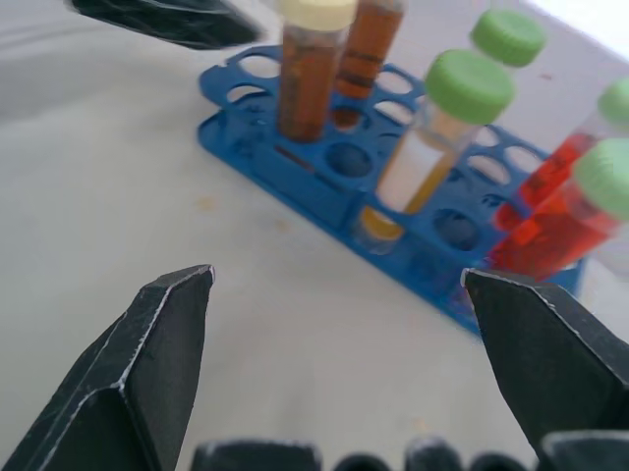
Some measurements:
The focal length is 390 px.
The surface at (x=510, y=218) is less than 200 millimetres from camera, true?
No
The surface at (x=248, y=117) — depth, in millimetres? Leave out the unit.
230
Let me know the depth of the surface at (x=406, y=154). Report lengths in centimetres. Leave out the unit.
18.5
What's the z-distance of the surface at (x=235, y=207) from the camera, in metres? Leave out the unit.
0.247
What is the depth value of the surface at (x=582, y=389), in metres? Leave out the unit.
0.063
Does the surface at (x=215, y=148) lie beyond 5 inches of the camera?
Yes
